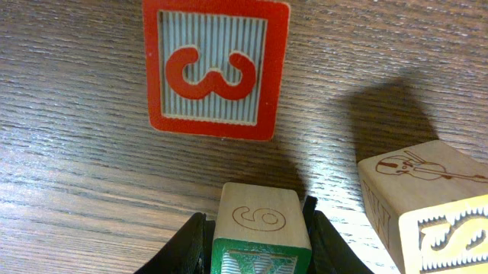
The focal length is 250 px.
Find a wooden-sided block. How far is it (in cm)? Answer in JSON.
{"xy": [261, 242], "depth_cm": 7.3}
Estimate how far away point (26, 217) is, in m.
0.113
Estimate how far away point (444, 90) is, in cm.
8.4
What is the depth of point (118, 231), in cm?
11.4
